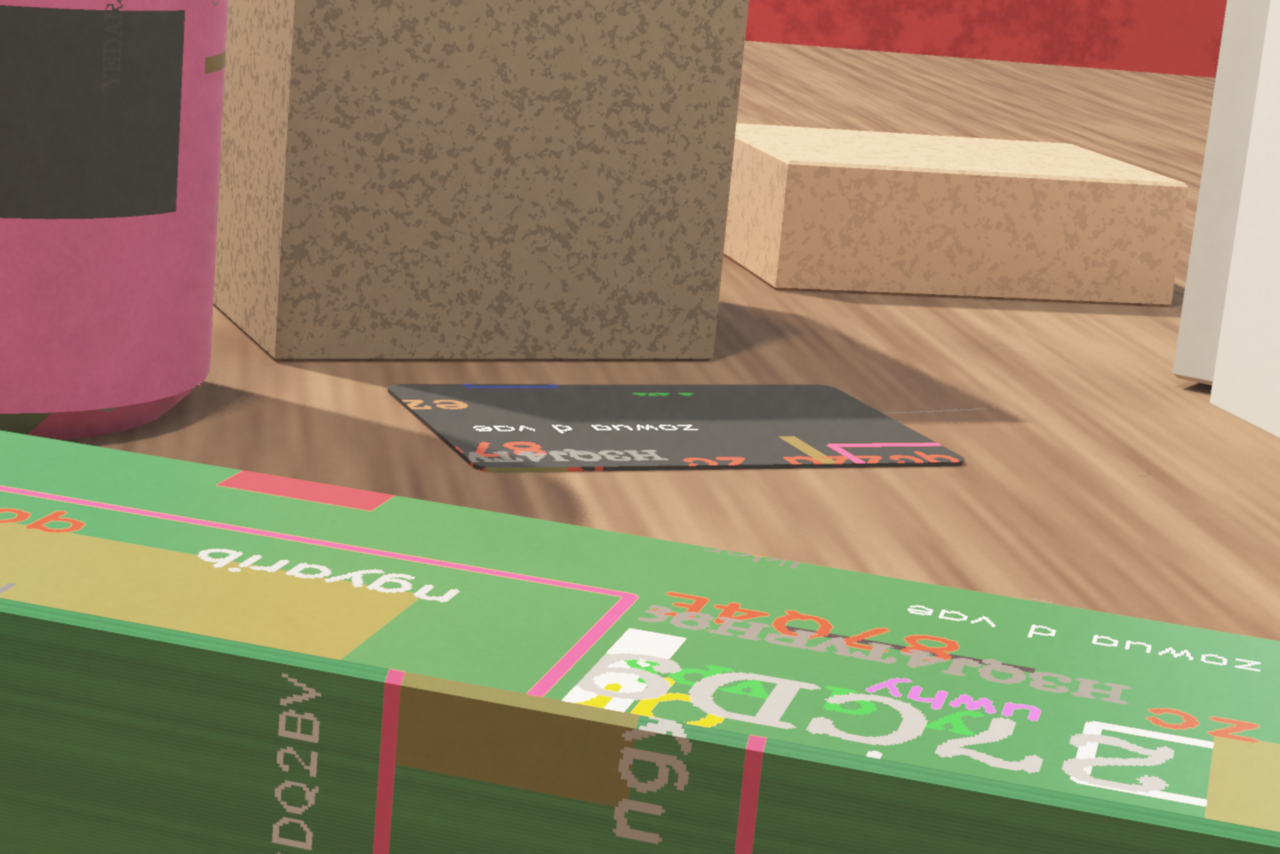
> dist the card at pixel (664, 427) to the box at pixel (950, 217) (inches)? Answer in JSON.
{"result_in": 6.6}
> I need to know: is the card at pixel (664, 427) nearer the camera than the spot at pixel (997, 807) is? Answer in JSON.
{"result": false}
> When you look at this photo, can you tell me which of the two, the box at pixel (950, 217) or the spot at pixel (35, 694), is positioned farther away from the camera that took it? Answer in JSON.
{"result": "box at pixel (950, 217)"}
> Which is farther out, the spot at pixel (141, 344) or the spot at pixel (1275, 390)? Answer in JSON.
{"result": "spot at pixel (1275, 390)"}
